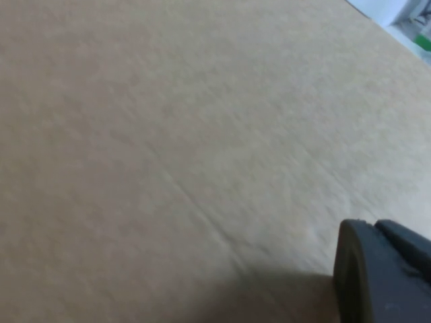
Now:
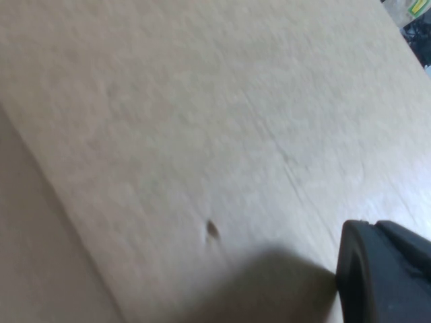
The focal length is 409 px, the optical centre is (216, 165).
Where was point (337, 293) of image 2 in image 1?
on the gripper
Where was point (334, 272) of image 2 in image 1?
on the gripper
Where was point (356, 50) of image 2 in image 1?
[373, 117]
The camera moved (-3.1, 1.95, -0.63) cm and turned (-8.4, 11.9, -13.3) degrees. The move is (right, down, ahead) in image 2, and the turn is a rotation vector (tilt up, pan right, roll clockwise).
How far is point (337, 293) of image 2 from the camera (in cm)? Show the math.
Match in image 1: it moves with the camera, so can't triangulate
Depth ≈ 11.5 cm
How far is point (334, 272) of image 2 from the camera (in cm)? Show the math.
Match in image 1: it moves with the camera, so can't triangulate
Depth ≈ 11.8 cm
